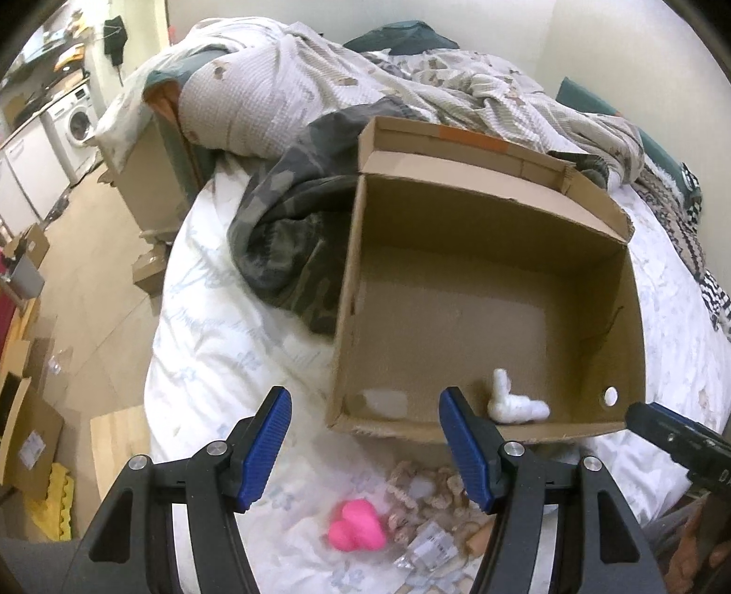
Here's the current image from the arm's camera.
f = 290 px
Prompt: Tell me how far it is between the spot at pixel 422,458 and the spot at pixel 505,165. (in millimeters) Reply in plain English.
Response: Around 380 mm, point to point.

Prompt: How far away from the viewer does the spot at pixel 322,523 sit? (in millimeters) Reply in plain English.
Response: Its depth is about 181 mm.

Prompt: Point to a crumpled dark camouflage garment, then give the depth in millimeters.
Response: 293,239, 280 mm

